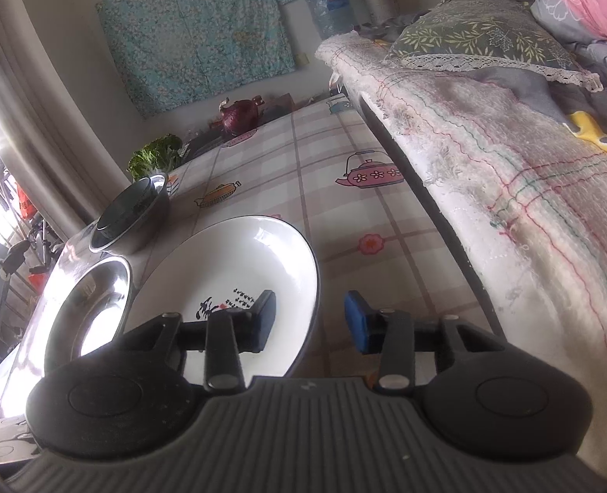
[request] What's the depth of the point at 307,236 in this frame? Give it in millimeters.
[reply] 257 mm, roughly.
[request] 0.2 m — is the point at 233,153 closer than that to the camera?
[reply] no
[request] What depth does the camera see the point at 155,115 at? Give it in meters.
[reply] The camera is 1.848 m from the point at 155,115.
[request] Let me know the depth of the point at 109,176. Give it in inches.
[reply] 61.0 in.
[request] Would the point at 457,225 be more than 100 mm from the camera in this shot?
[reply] yes
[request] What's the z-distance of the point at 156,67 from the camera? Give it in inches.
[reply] Looks like 62.2 in.
